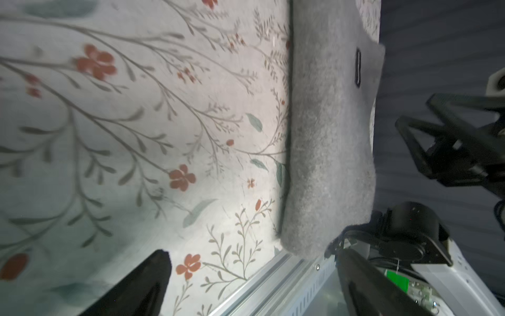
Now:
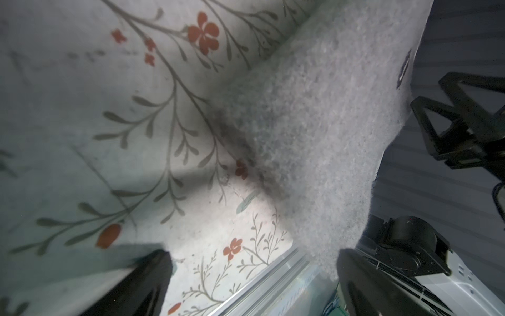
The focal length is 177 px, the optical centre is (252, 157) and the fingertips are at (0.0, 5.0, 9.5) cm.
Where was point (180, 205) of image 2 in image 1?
[104, 225]
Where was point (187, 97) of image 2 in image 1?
[88, 120]
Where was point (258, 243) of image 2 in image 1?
[224, 257]
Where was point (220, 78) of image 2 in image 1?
[125, 98]
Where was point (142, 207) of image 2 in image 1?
[53, 232]
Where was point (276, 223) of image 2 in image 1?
[243, 233]
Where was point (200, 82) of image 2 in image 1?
[101, 104]
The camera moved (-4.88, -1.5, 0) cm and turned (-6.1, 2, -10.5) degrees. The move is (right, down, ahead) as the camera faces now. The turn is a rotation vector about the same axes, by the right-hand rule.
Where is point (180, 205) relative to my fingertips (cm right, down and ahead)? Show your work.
In image 1: (104, 225)
Lens distortion: small
With the camera's turn undone = (104, 225) rotated by (6.1, -2, 10.5) degrees = (89, 178)
Disparity in x = 89 − 180 = -91 px
Pixels from centre = 89 − 252 = -163 px
Depth = (focal length × move right − pixels from centre × move ahead) / disparity = (177 × (-4.88) − (-163) × 0) / (-91) = (-863.76 − 0) / (-91) = -863.76 / (-91) = 9.5 cm
Right of the camera ≈ -3.8 cm
Down from the camera ≈ 2.4 cm
From the fingertips = (right, down, depth) − fingertips = (-3.8, 2.4, 9.5) − (0.0, 5.0, 9.5) = (-3.8, -2.6, 0.0) cm
Between the fingers? no
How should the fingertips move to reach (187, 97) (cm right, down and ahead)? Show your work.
In image 1: (88, 120)
Lens distortion: small
With the camera's turn undone = (88, 120) rotated by (6.1, -2, 10.5) degrees = (82, 66)
Disparity in x = 82 − 187 = -105 px
Pixels from centre = 82 − 252 = -170 px
Depth = (focal length × move right − pixels from centre × move ahead) / disparity = (177 × (-4.88) − (-170) × 0) / (-105) = (-863.76 − 0) / (-105) = -863.76 / (-105) = 8.2 cm
Right of the camera ≈ -3.0 cm
Down from the camera ≈ -2.6 cm
From the fingertips = (right, down, depth) − fingertips = (-3.0, -2.6, 8.2) − (0.0, 5.0, 9.5) = (-3.0, -7.6, -1.3) cm
Between the fingers? no
